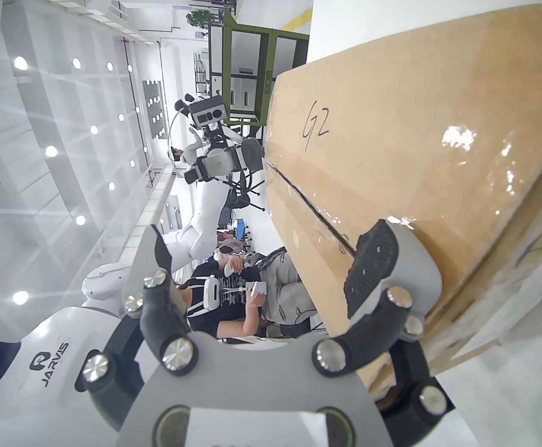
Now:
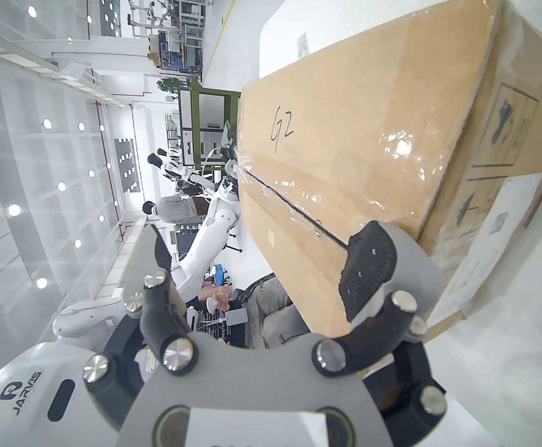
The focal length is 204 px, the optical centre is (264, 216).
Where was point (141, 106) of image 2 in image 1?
[169, 43]
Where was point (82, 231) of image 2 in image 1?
[115, 175]
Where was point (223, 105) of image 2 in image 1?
[259, 46]
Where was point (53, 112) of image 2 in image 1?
[81, 50]
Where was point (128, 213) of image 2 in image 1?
[157, 159]
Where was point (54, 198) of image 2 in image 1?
[88, 142]
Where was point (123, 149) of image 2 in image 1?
[151, 92]
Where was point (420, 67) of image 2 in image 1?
moved
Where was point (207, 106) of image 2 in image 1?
[241, 47]
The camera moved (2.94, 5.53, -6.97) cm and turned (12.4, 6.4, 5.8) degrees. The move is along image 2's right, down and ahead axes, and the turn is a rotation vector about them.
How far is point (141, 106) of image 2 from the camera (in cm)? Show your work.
In image 1: (169, 43)
Lens distortion: too large to triangulate
Depth by eye ≈ 586.5 cm
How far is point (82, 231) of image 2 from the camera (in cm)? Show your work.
In image 1: (115, 175)
Lens distortion: too large to triangulate
Depth by eye ≈ 495.7 cm
